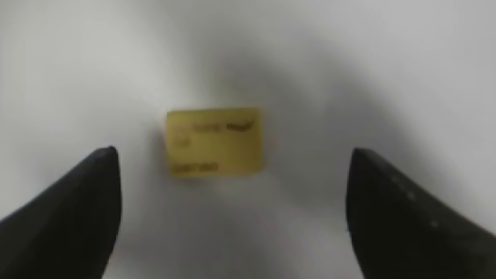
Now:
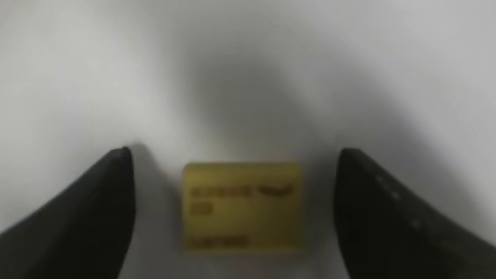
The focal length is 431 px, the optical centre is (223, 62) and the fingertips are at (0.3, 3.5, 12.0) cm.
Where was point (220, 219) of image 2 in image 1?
[196, 149]
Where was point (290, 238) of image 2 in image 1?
[251, 161]
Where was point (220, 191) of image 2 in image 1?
[195, 128]
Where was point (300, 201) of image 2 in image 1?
[260, 134]
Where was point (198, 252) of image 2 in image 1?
[179, 175]
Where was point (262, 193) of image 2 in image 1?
[228, 129]
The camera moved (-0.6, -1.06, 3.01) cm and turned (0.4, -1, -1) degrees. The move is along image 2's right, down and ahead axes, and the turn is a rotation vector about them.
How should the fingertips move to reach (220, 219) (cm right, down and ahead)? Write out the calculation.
In image 1: (196, 149)
Lens distortion: small
With the camera's turn undone = (196, 149) rotated by (-0.4, 1, 1) degrees = (202, 152)
Disparity in y = 152 - 219 = -67 px
Pixels from centre = 152 - 62 = 90 px
Depth = (focal length * move down - pixels from centre * move ahead) / disparity = (431 * (-1.06) - 90 * 3.01) / (-67) = (-456.86 - 270.9) / (-67) = -727.76 / (-67) = 10.9 cm
Right of the camera = (x - centre x) * depth / focal length = (220 - 223) * 10.9 / 431 = -0.1 cm
Down from the camera = (y - centre y) * depth / focal length = (219 - 62) * 10.9 / 431 = 4.0 cm
Offset = (right, down, depth) - fingertips = (-0.1, 4.0, 10.9) - (0.3, 3.5, 12.0) = (-0.4, 0.5, -1.1) cm
If I closed now, would that point be between the fingertips? yes
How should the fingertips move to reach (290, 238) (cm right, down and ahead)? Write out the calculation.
In image 1: (251, 161)
Lens distortion: small
With the camera's turn undone = (251, 161) rotated by (-0.4, 1, 1) degrees = (257, 165)
Disparity in y = 165 - 238 = -73 px
Pixels from centre = 165 - 62 = 103 px
Depth = (focal length * move down - pixels from centre * move ahead) / disparity = (431 * (-1.06) - 103 * 3.01) / (-73) = (-456.86 - 310.03) / (-73) = -766.89 / (-73) = 10.5 cm
Right of the camera = (x - centre x) * depth / focal length = (290 - 223) * 10.5 / 431 = 1.6 cm
Down from the camera = (y - centre y) * depth / focal length = (238 - 62) * 10.5 / 431 = 4.3 cm
Offset = (right, down, depth) - fingertips = (1.6, 4.3, 10.5) - (0.3, 3.5, 12.0) = (1.3, 0.8, -1.5) cm
If I closed now, would that point be between the fingertips? yes
